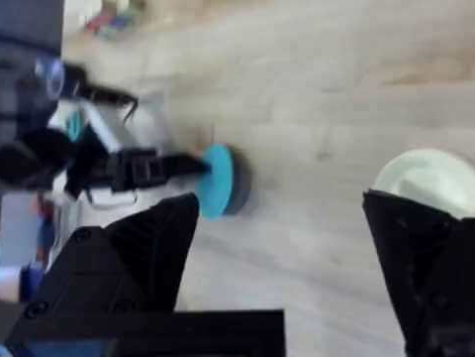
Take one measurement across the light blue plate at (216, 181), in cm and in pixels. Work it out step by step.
Actual size ≈ 10.9 cm
Edges: (210, 218), (220, 145)
Size in pixels = √((220 - 210)² + (218 - 145)²) = 74 px
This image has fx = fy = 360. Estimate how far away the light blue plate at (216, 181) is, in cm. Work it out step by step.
Depth = focal length × actual size / size in pixels = 360 × 10.9 / 74 = 53.0 cm
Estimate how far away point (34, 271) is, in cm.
96.0
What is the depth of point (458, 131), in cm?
35.8
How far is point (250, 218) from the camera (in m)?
0.52
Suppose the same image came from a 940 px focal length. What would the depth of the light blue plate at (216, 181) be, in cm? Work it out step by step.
Depth = focal length × actual size / size in pixels = 940 × 10.9 / 74 = 138.5 cm
